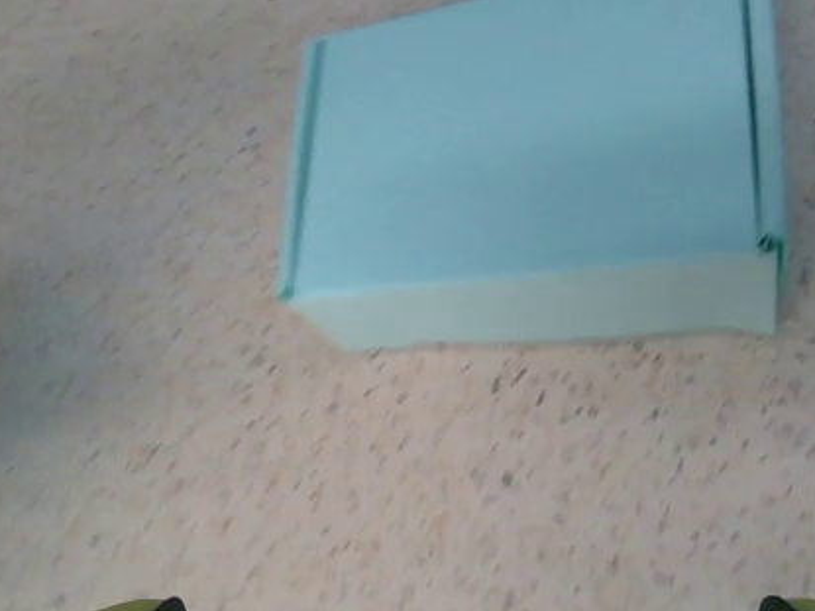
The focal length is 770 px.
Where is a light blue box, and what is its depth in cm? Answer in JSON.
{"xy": [546, 162], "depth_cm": 22.6}
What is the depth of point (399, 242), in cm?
23.7
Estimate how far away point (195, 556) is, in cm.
28.3
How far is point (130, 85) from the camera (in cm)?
37.1
